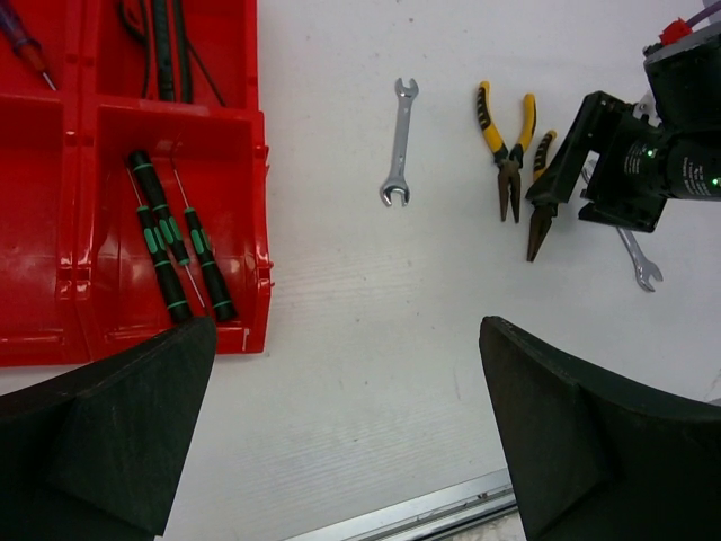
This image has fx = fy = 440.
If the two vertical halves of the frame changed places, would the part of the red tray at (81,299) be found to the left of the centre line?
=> no
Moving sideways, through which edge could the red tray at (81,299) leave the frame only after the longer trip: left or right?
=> right
